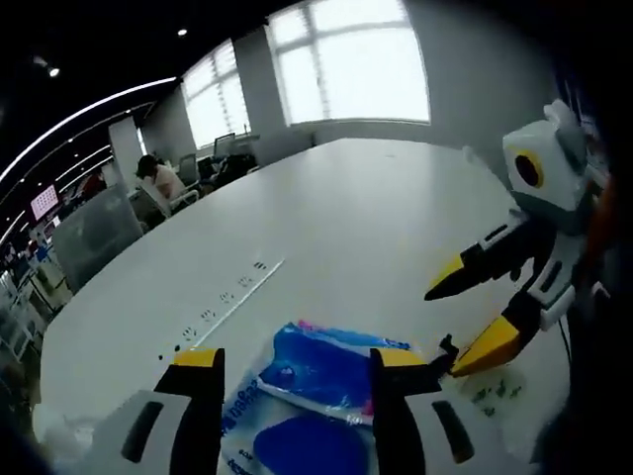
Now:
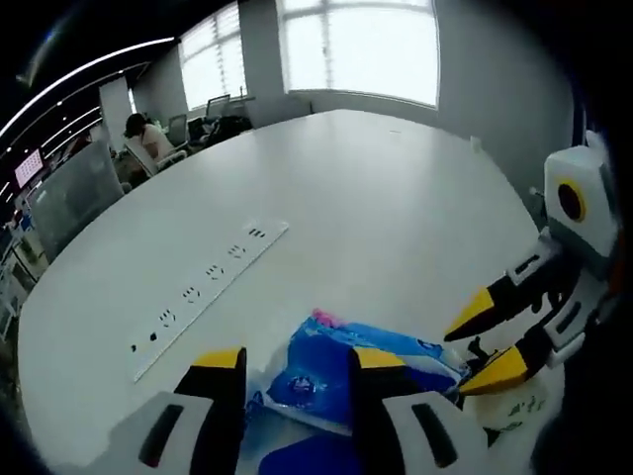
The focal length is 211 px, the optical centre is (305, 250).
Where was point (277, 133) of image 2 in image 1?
[279, 170]
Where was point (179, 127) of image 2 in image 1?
[189, 166]
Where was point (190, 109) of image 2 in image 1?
[198, 147]
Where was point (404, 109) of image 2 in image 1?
[400, 129]
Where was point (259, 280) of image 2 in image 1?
[263, 301]
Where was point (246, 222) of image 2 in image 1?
[253, 254]
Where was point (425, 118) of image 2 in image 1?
[421, 135]
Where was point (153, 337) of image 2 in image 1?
[177, 349]
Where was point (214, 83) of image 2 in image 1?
[218, 121]
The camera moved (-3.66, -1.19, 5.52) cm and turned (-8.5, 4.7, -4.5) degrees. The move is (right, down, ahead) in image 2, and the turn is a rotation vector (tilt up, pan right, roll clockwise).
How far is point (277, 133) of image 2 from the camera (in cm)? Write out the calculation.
Match in image 1: (279, 170)
Lens distortion: too large to triangulate
Depth by eye ~ 77.6 cm
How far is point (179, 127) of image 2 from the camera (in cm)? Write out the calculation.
Match in image 1: (189, 166)
Lens distortion: too large to triangulate
Depth by eye ~ 206.4 cm
